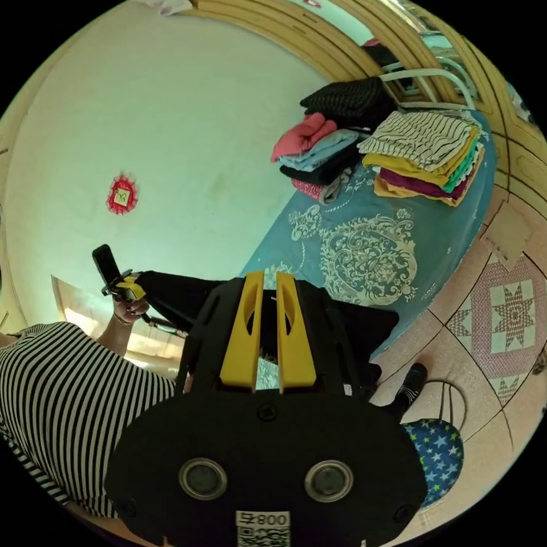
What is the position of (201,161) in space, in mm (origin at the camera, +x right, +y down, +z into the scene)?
(-427, -680, 872)

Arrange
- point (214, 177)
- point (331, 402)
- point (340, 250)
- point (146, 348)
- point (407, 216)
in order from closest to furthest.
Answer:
point (331, 402) < point (407, 216) < point (340, 250) < point (214, 177) < point (146, 348)

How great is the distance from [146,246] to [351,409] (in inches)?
53.55

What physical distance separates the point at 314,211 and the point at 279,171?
0.42 meters

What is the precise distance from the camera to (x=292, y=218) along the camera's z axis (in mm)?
1068

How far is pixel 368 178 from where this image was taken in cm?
67.2

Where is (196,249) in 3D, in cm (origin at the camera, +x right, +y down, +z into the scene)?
(-55.4, -18.0, 116.9)

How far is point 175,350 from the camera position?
1.85 meters

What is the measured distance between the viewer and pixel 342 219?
744mm

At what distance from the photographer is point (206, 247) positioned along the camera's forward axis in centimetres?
119.0

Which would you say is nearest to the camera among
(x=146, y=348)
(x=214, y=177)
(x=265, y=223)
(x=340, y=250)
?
(x=340, y=250)

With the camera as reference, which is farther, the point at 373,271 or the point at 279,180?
the point at 279,180

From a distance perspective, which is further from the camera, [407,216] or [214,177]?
[214,177]

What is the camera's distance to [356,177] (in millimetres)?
731

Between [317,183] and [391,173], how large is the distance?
34.6 cm

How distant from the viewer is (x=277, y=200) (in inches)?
45.98

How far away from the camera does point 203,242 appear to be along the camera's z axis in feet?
3.83

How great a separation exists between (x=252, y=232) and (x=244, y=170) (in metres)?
0.44

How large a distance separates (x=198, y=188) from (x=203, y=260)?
0.53 meters

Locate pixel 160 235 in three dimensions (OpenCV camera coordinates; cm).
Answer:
(-76.6, -26.4, 102.4)

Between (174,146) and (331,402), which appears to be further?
(174,146)

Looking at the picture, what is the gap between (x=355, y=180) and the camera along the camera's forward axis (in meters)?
0.73

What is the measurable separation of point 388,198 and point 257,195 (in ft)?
2.66
